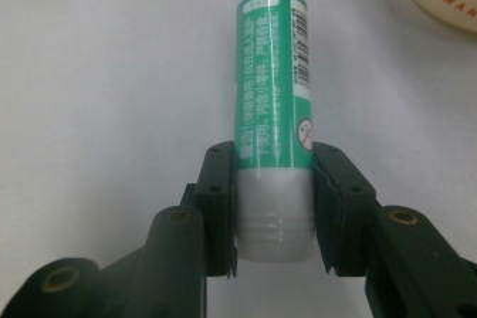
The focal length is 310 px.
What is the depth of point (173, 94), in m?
0.149
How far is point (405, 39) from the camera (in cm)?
14.0
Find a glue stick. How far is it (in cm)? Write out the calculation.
Position in the image: (274, 141)
Endpoints: (236, 120), (309, 119)
Size in pixels = sqrt((309 - 236)^2 + (120 - 119)^2) = 73 px
Real size ≈ 1.9 cm
Depth = focal length * real size / size in pixels = 310 * 1.9 / 73 = 8.1 cm
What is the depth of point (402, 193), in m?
0.127
